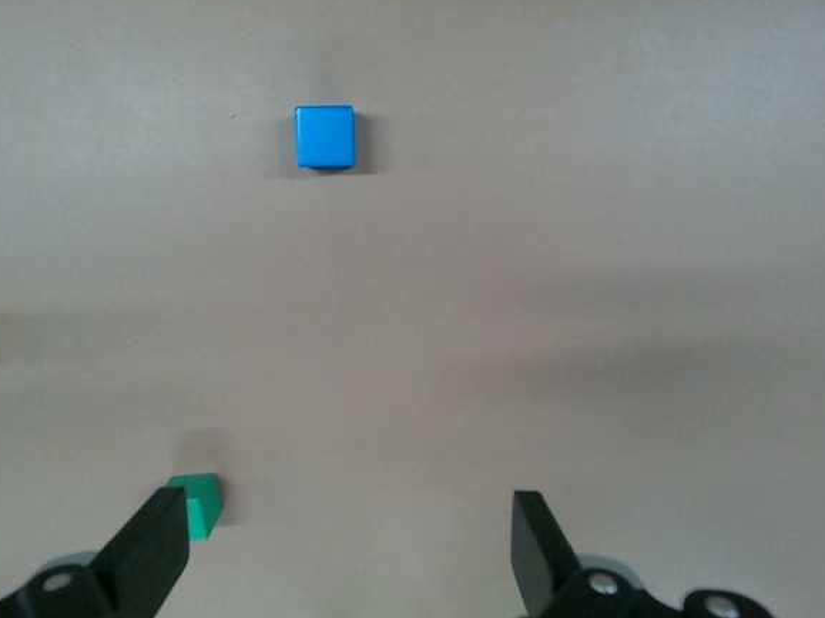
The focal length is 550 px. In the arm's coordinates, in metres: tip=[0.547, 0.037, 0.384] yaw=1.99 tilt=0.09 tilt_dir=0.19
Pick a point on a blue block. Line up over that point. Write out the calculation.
Blue block: at (324, 124)
Going straight down, the gripper lands at: (385, 285)
Error right in the image ≈ -0.049 m
Error up in the image ≈ 0.148 m
Image right, in the arm's axes = (cos(yaw), sin(yaw)) = (cos(1.99), sin(1.99)) = (-0.407, 0.913)
Image up, in the arm's axes = (-sin(yaw), cos(yaw)) = (-0.913, -0.407)
Move = error right × image right + error up × image up = -0.049 × (-0.407, 0.913) + 0.148 × (-0.913, -0.407) = (-0.115, -0.105) m
Target = tip + move = (0.547, 0.037) + (-0.115, -0.105) = (0.432, -0.068) m
Length of the move = √((-0.115)² + (-0.105)²) = 0.156 m
Lined up already (within 0.02 m)? 0.156 ≥ 0.02, so no
